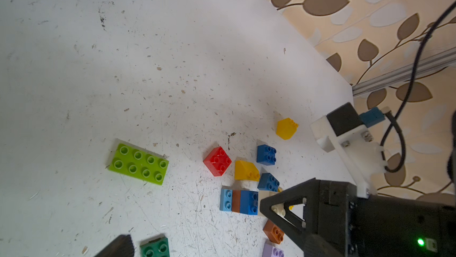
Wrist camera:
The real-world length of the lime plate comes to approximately 63 mm.
